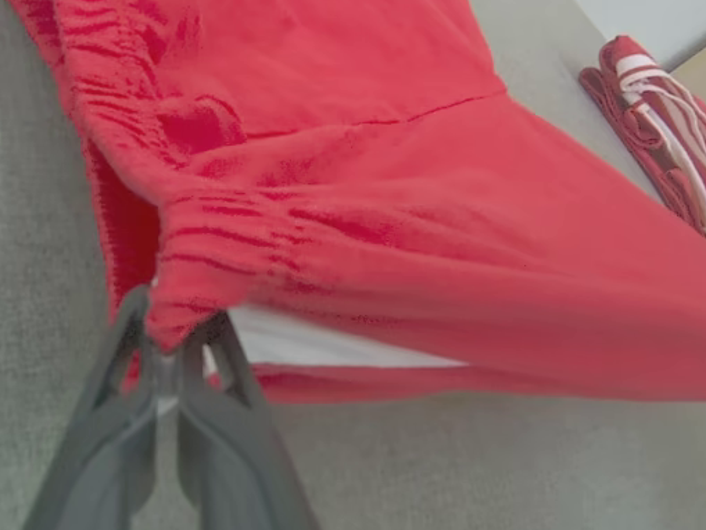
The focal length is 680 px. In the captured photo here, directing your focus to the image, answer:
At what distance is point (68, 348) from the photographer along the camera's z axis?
0.481 feet

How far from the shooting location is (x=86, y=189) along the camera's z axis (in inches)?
6.61

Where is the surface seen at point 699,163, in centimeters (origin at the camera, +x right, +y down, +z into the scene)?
(21.3, -6.4, 49.6)

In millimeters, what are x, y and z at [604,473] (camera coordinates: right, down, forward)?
(98, 85, 302)

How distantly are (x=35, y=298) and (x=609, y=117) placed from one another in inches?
17.23

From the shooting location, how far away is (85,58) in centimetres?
14.9

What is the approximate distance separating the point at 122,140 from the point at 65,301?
0.04m

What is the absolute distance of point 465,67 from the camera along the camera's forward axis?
1.041ft

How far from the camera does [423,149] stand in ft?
0.81

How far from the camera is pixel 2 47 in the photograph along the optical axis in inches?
6.64

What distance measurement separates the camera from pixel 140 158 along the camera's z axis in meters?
0.14

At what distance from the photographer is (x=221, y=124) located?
0.19m

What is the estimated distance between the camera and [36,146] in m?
0.16

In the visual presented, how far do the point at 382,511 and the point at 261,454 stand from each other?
14.0 cm

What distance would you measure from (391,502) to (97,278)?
11.1 centimetres

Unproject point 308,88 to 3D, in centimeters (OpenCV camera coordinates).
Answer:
(-1.5, -6.1, 23.9)
